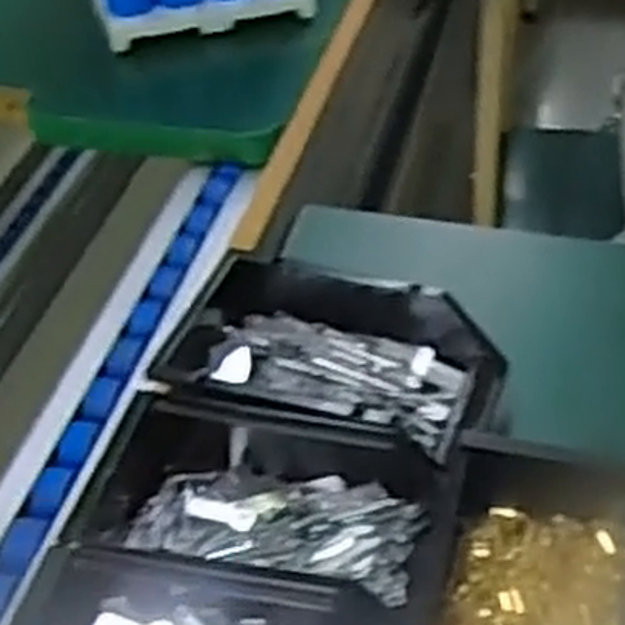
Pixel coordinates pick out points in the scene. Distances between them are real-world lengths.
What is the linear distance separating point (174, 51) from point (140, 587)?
0.563 metres

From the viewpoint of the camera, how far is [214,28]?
986mm

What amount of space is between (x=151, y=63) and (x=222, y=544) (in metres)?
0.516

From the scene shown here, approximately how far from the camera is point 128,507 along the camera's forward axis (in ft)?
2.003

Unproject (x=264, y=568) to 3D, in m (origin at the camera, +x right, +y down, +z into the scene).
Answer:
(-0.023, 0.123, 0.550)

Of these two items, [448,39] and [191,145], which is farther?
[448,39]

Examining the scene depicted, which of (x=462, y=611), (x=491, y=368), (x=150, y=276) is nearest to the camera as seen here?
(x=462, y=611)

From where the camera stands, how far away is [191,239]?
82.5 cm

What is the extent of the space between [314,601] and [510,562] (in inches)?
4.22

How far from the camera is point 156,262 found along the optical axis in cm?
80.6

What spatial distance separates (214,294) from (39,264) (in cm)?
78.4

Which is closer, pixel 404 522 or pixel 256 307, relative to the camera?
pixel 404 522

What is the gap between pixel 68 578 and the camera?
1.783 feet

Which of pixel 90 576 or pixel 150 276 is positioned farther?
pixel 150 276

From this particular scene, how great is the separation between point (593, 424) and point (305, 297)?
25.4 cm

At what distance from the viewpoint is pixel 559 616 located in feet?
1.807

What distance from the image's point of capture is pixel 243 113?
3.387 ft

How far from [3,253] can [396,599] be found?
944mm

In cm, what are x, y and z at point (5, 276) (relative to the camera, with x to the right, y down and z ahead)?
(-35.2, -4.0, 137.7)

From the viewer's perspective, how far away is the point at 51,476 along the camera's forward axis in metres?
0.667

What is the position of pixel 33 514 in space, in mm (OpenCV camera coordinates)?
(-153, 112, 650)

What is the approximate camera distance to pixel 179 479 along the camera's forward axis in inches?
24.75

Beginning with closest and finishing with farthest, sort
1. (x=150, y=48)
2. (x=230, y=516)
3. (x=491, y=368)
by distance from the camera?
(x=230, y=516) < (x=491, y=368) < (x=150, y=48)
